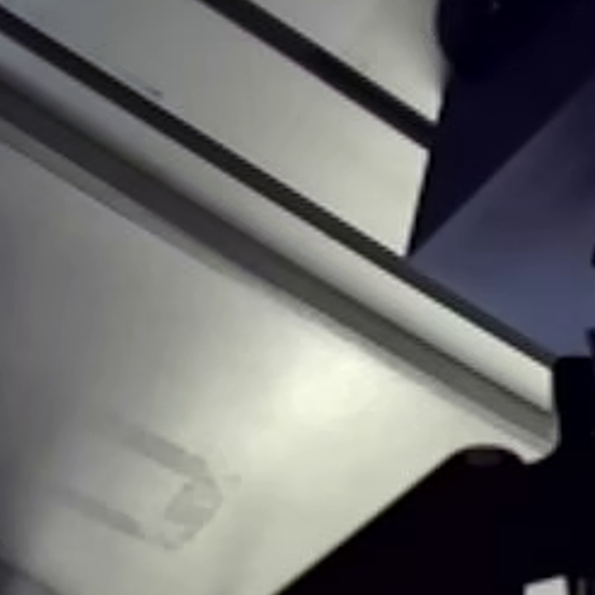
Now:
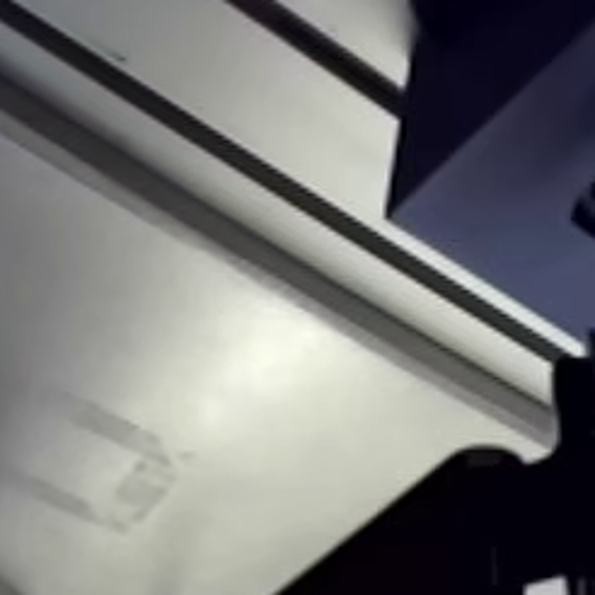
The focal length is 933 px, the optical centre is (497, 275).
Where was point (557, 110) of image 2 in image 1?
[572, 154]
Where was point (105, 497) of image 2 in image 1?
[154, 516]
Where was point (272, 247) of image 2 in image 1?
[312, 279]
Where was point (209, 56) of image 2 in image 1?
[243, 92]
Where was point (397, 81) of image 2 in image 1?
[429, 115]
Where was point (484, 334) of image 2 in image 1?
[526, 367]
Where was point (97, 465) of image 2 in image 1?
[146, 486]
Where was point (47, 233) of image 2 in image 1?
[89, 262]
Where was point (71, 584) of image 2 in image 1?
out of view
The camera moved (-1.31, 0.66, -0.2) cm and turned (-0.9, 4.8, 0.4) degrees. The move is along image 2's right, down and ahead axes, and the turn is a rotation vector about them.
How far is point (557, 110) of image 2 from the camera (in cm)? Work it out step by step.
Same point in image 1: (572, 154)
Lens distortion: small
With the camera's turn undone = (572, 154) rotated by (0.9, -4.8, -0.4) degrees = (493, 139)
Disparity in x = 493 − 557 = -64 px
Pixels from centre = 493 − 497 = -4 px
Depth = (focal length × move right − pixels from centre × move ahead) ÷ disparity = (933 × (-1.31) − (-4) × (-0.2)) ÷ (-64) = (-1222.23 − 0.8) ÷ (-64) = -1223.03 ÷ (-64) = 19.1 cm
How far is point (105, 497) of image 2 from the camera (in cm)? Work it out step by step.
Same point in image 1: (154, 516)
Lens distortion: too large to triangulate
Estimated depth ≈ 40.2 cm
